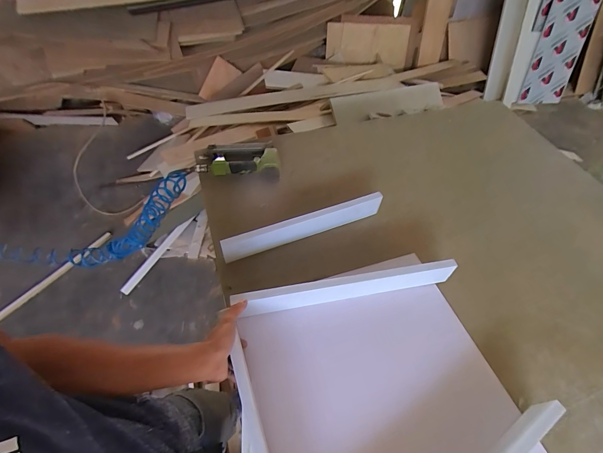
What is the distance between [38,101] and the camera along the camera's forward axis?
6.500 feet

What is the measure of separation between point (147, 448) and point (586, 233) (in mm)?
1105

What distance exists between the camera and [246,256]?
0.763 meters

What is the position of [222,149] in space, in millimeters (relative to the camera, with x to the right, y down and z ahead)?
(-243, -234, 967)

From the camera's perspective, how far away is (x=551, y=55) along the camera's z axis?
6.998 feet

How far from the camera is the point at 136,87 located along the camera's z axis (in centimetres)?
186.3

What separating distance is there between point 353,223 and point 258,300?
35.2cm

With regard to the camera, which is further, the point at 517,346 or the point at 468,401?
the point at 517,346

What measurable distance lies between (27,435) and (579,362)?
2.944 feet

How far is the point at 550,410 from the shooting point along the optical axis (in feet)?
1.760

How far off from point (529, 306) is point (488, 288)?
0.308 feet

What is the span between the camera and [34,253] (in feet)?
4.737

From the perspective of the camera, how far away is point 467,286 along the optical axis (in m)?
0.753

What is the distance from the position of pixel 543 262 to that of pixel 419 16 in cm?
169.5

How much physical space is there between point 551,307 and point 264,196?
0.756 meters

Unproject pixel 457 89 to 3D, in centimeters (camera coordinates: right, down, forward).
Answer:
(103.3, -90.2, 209.3)

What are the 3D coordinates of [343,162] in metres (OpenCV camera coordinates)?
(0.127, -0.196, 0.966)

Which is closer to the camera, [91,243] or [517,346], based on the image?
[517,346]

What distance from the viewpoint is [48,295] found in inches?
56.27

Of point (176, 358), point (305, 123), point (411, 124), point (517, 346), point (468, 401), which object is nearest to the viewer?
point (176, 358)

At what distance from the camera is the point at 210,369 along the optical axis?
485mm

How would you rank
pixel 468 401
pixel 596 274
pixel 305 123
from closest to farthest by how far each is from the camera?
pixel 468 401 < pixel 596 274 < pixel 305 123

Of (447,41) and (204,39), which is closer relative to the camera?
(204,39)
